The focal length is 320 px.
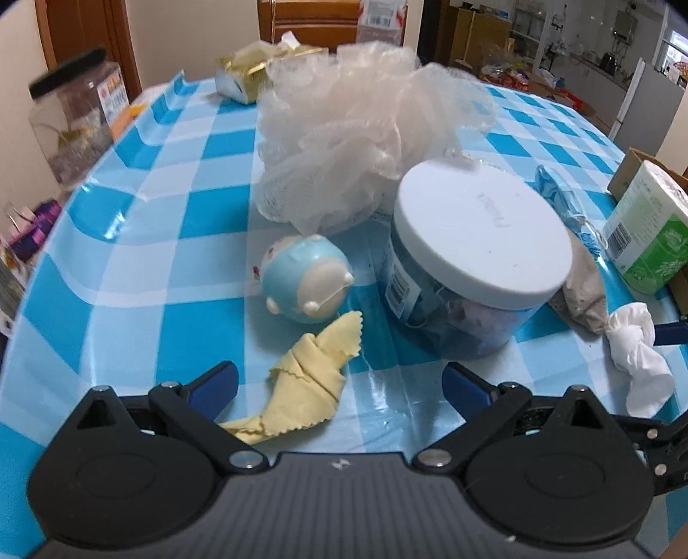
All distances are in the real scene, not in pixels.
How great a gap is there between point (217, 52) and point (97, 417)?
2.087 metres

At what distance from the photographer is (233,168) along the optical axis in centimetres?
26.8

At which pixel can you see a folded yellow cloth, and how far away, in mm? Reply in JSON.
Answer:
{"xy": [308, 387], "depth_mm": 138}

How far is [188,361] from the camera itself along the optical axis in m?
0.164

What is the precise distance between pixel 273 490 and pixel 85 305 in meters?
0.199

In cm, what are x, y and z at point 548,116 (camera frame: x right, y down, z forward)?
(39.8, -33.2, 45.4)

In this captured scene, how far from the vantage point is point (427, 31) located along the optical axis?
2771 mm

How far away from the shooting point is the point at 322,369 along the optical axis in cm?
14.4

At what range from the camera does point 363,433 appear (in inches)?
5.84

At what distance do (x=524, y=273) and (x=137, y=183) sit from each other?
32.1cm

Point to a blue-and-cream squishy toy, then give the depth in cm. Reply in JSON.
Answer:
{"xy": [308, 277], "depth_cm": 14.9}

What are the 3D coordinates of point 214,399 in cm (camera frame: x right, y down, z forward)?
(-5.1, 4.5, 11.8)

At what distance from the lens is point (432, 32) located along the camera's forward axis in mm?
2774

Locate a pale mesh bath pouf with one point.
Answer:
(356,137)

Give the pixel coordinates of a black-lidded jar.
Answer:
(71, 120)

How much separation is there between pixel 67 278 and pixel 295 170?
0.166m

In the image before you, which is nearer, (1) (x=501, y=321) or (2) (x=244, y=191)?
(1) (x=501, y=321)

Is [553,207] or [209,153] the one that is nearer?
[553,207]

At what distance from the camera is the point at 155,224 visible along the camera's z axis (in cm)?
22.4

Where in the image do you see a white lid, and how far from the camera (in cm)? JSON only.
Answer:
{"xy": [477, 257], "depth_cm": 12.6}

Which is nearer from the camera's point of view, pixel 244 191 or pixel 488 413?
pixel 488 413

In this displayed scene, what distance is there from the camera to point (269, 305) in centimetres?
15.9
